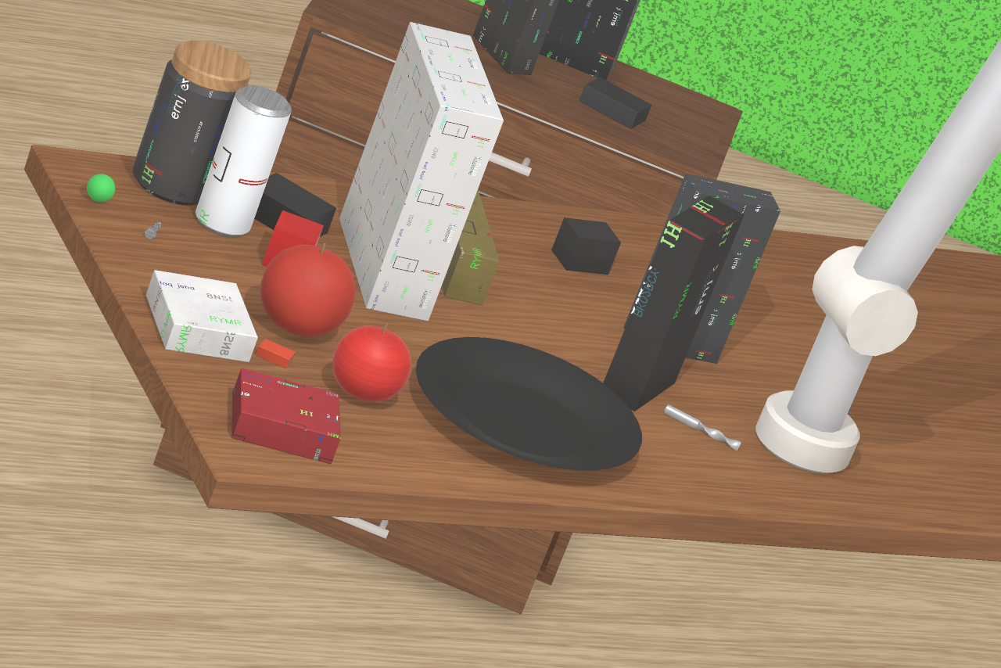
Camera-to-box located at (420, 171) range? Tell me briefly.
Approximately 11.3 feet.
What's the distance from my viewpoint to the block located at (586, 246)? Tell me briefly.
Around 12.2 feet.
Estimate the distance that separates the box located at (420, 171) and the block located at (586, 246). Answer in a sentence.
It comes to 1.0 feet.
